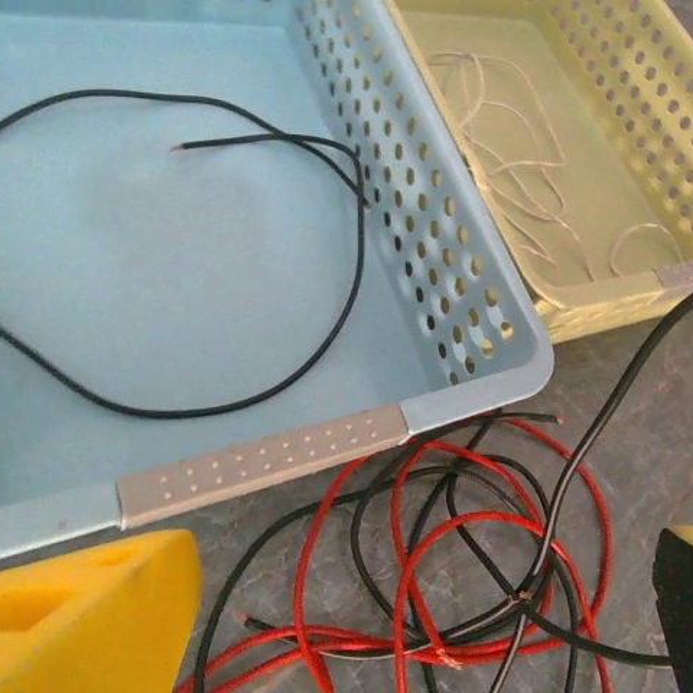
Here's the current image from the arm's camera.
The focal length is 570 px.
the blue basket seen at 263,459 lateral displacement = Left: 43 millimetres
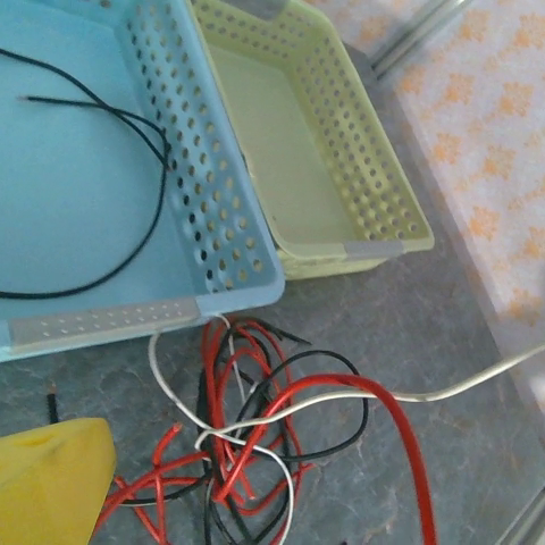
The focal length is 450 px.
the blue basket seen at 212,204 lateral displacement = Left: 82 millimetres
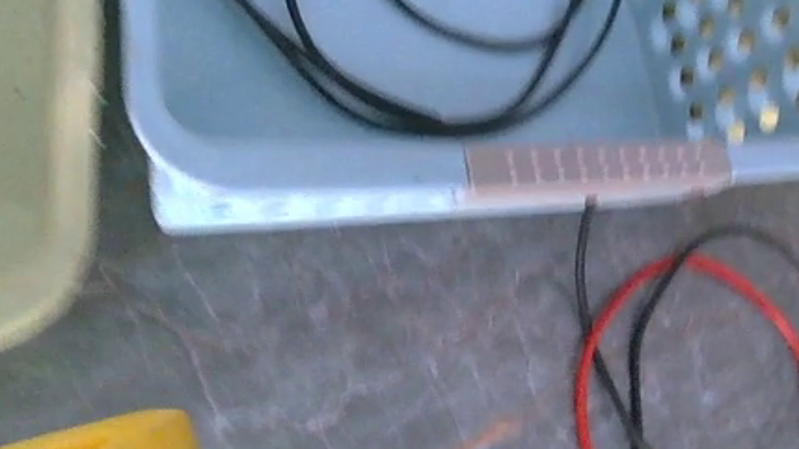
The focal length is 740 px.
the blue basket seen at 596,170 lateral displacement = Right: 20 millimetres
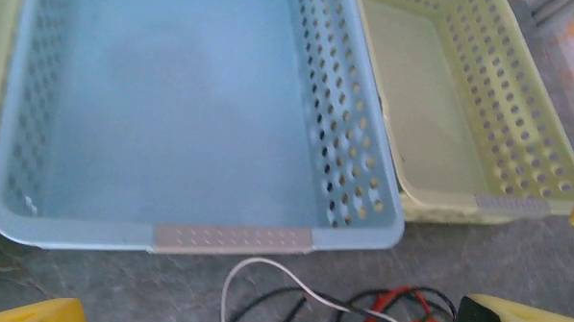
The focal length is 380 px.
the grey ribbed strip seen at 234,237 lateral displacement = Left: 16 millimetres
